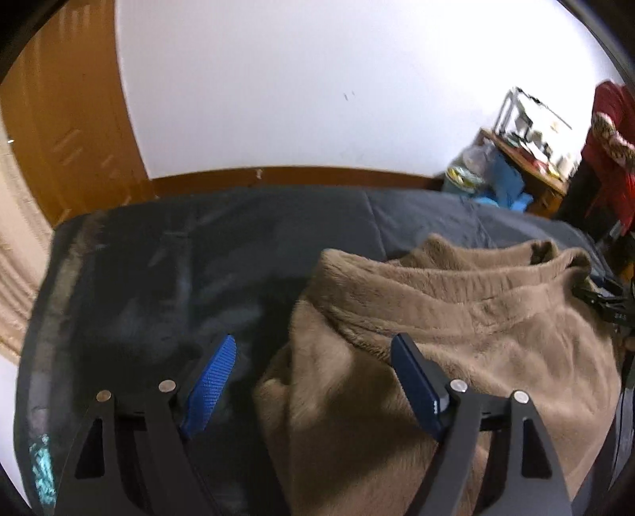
### What is the true 3D distance from the spot at (x=463, y=217) to the spot at (x=432, y=366)?
about 25.0 centimetres

### What is the direct line distance between the spot at (x=260, y=178) and the spot at (x=171, y=130)?
about 65.1 centimetres

### distance camera the spot at (x=260, y=178)
about 142.7 centimetres

### Along the viewing direction, how far away is the spot at (x=463, y=217)?
about 25.7 centimetres

